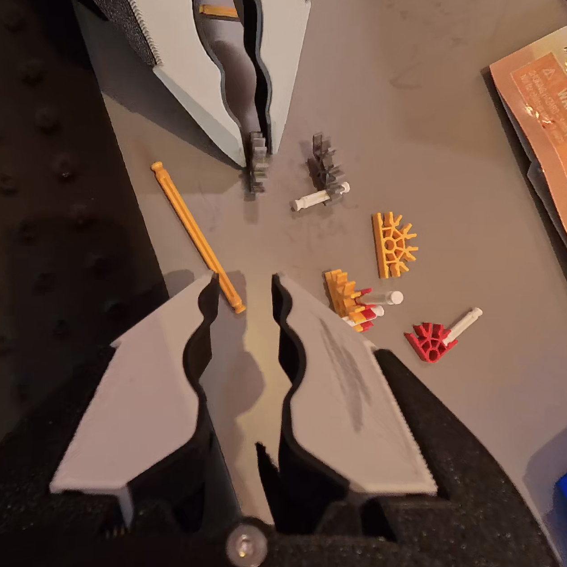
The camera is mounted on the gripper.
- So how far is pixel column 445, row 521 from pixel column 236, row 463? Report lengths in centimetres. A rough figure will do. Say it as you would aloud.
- Fifteen centimetres
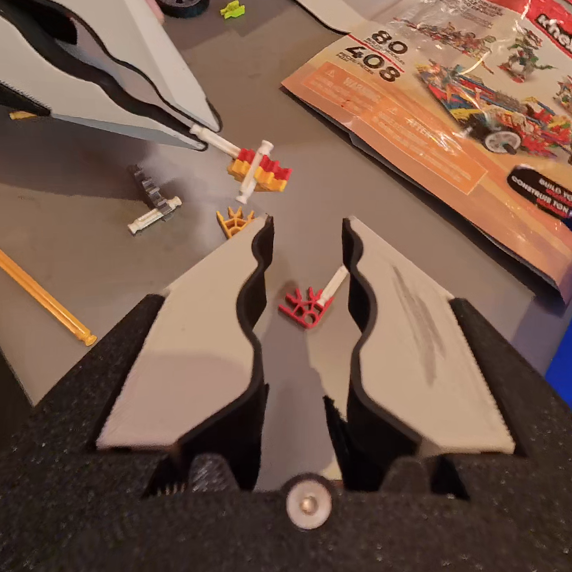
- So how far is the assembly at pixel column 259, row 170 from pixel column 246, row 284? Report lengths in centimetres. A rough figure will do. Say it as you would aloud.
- Ten centimetres
